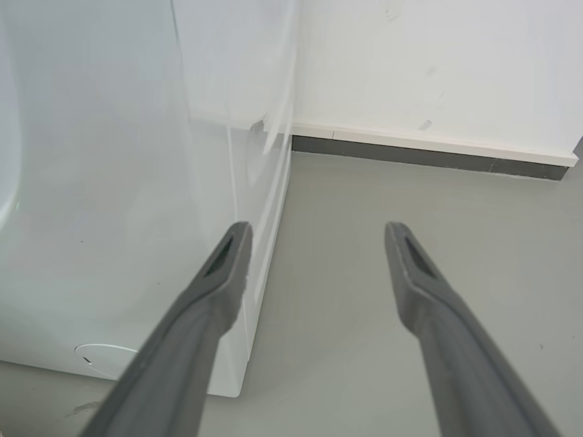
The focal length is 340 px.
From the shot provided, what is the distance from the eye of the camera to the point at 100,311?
11.53 inches

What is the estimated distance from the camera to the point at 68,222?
0.22 meters

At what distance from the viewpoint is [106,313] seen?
294mm

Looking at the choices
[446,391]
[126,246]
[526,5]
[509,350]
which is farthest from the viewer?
[526,5]

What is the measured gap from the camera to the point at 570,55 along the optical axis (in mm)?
603

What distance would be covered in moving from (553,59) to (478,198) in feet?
1.02

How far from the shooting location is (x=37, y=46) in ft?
0.46

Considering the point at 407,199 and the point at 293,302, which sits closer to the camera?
the point at 293,302

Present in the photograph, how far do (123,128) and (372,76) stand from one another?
64.7cm

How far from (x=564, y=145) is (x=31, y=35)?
944mm

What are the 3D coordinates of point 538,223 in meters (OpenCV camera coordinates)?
(0.524, 0.011, 0.675)

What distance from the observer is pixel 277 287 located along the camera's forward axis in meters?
0.55

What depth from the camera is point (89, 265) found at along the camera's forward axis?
246 millimetres

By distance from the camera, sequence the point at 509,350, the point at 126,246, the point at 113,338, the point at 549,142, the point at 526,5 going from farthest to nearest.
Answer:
the point at 549,142 → the point at 526,5 → the point at 509,350 → the point at 113,338 → the point at 126,246

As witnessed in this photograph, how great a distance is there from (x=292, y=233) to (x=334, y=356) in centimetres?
24.8

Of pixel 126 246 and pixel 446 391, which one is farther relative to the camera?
pixel 126 246

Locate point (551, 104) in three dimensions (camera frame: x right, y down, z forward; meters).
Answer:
(0.554, -0.244, 0.666)

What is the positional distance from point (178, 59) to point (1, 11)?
0.241ft

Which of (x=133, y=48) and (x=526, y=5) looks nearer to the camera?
(x=133, y=48)

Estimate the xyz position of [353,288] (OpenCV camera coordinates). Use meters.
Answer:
(0.104, 0.117, 0.557)

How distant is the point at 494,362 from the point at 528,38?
772 millimetres

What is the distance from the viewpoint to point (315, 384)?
44.4cm

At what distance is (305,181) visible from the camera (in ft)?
2.49
